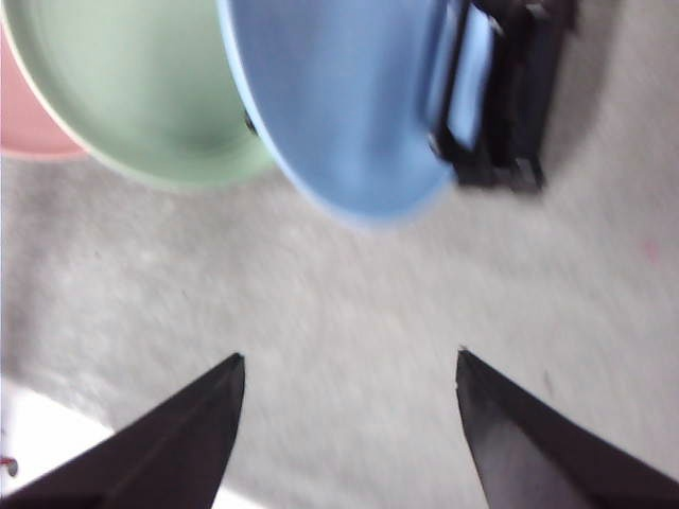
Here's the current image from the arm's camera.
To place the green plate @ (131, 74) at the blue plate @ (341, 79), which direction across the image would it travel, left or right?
right
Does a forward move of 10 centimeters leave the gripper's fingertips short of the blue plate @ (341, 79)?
yes
